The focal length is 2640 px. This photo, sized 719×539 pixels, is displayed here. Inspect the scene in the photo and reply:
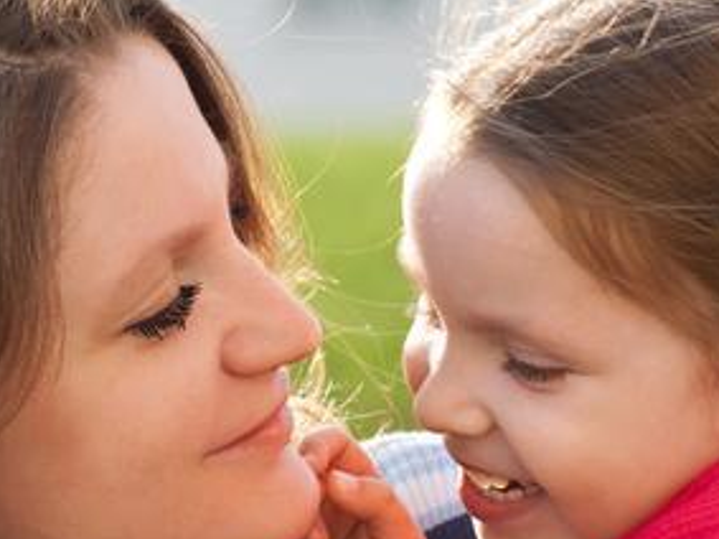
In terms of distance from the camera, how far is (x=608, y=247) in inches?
97.8

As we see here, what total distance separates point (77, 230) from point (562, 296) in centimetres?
46

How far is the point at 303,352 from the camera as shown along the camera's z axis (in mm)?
2485

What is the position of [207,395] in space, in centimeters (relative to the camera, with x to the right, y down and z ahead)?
(-14, 12, 243)

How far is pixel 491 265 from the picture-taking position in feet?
8.22

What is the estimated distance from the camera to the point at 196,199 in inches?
97.0

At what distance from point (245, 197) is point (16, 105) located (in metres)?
0.43

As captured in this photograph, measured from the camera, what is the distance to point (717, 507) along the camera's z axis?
96.3 inches

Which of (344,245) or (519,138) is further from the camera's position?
(344,245)

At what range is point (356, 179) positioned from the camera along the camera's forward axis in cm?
773

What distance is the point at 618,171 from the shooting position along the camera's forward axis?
2490 millimetres

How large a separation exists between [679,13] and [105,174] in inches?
22.8

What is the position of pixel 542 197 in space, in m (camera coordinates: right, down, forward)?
(0.17, -0.07, 2.49)

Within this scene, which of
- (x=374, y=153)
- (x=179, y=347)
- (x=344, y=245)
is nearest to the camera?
(x=179, y=347)

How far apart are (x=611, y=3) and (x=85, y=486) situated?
27.4 inches

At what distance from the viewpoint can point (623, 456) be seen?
8.25ft

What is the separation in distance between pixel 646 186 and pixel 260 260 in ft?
1.35

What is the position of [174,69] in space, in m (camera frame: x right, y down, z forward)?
(-0.18, -0.20, 2.61)

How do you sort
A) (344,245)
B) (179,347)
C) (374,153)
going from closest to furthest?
1. (179,347)
2. (344,245)
3. (374,153)

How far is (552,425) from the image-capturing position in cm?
251

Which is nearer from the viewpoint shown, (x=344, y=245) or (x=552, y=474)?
(x=552, y=474)

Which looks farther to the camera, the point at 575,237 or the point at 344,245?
the point at 344,245

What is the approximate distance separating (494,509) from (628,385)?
0.69 feet
